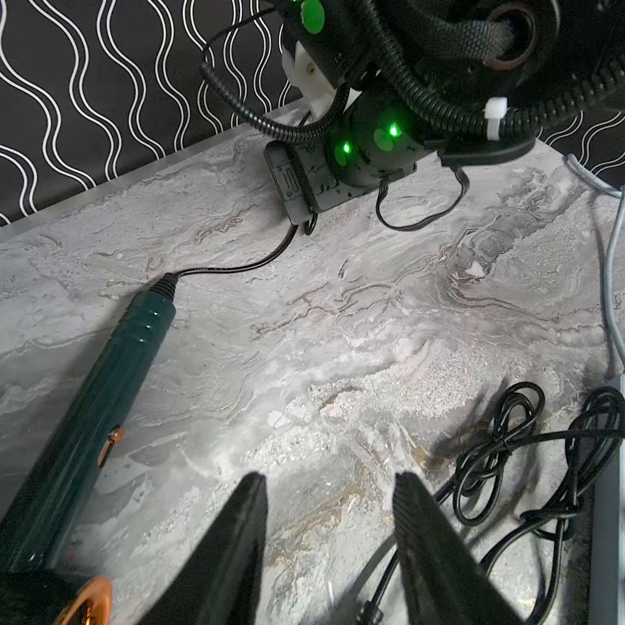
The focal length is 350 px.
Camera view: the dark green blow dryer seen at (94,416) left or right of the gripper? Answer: Left.
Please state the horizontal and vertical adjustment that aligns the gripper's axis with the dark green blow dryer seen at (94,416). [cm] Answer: Left: 14.4 centimetres, down: 7.0 centimetres.
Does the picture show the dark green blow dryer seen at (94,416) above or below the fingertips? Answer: Above.
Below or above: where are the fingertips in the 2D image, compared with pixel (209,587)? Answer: Above.
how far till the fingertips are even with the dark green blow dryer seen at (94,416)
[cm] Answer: 9.6 centimetres.
